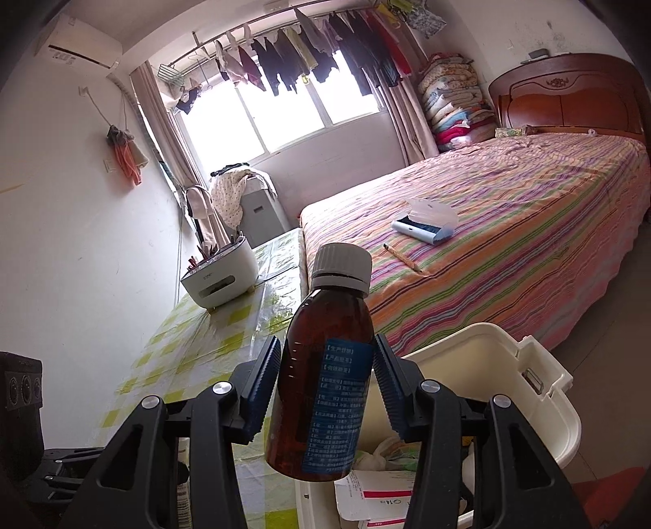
Operator: Output the position of the brown bottle relative to the camera: x, y, z in meters, axes x right, y down, z forward.
Robot: (-0.002, 0.045, 0.093)
